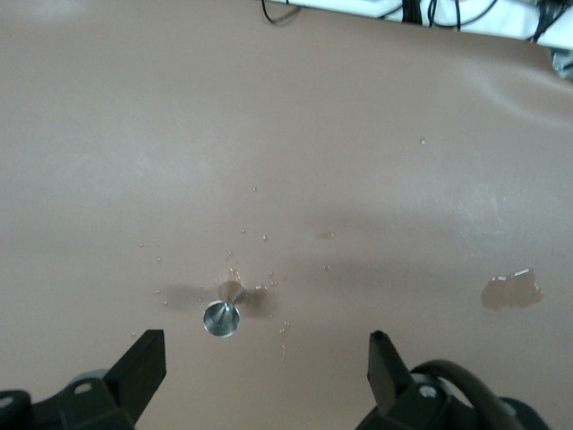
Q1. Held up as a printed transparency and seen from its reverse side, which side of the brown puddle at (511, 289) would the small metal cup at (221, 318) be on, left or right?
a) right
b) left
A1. a

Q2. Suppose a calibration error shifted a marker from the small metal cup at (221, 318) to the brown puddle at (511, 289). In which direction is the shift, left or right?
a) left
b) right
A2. b

